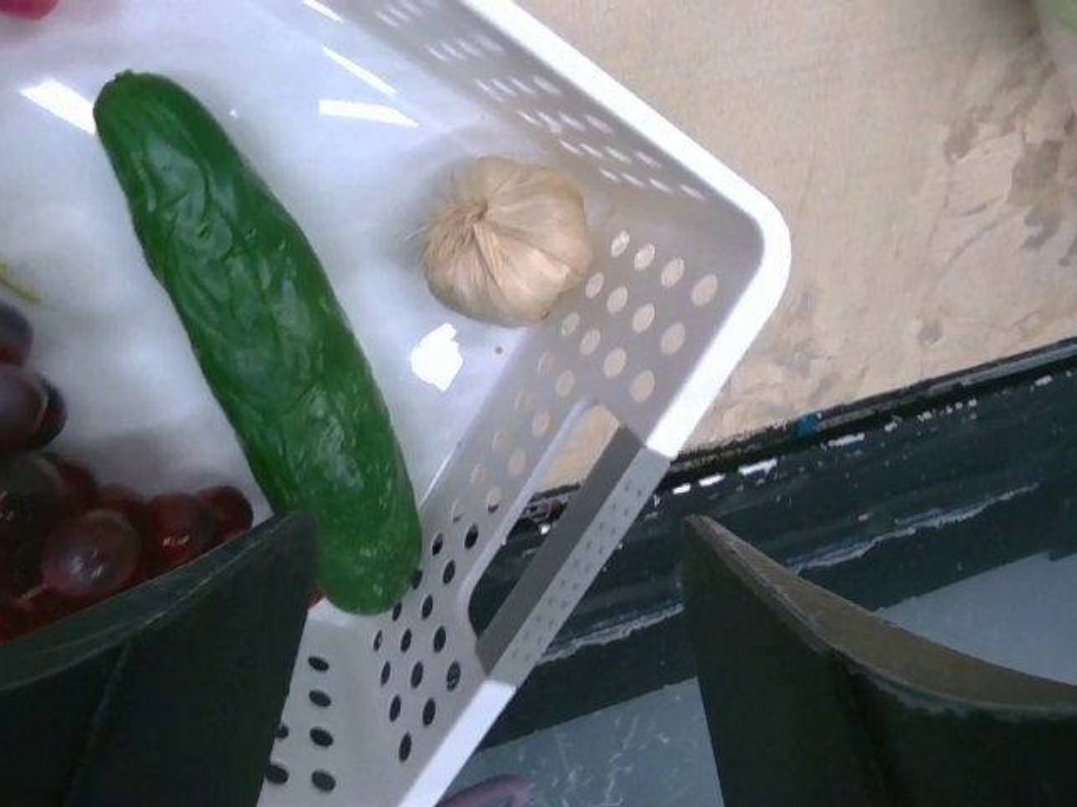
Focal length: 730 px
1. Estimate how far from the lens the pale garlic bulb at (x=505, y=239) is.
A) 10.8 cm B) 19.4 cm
B
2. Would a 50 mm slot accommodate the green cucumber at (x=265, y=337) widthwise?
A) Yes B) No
A
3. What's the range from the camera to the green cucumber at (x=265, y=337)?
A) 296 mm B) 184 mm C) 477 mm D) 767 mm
B
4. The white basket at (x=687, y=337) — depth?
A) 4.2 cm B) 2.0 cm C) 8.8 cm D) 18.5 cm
D
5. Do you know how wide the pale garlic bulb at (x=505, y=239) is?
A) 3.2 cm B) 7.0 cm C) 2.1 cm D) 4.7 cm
D
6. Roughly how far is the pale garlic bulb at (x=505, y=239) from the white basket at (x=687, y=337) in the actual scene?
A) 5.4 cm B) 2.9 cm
A
